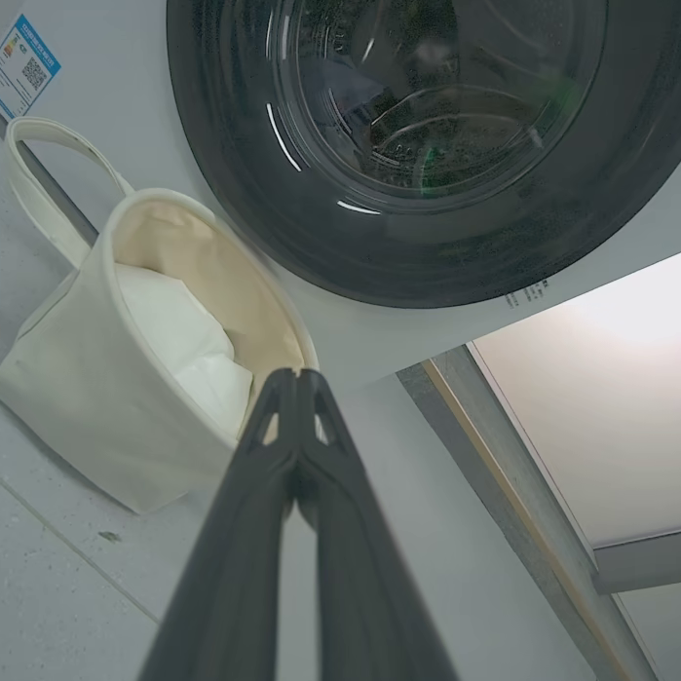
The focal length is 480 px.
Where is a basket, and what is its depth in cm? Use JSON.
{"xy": [97, 399], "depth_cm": 44.0}
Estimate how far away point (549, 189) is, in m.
0.471
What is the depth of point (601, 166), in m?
0.442
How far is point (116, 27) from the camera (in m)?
0.523
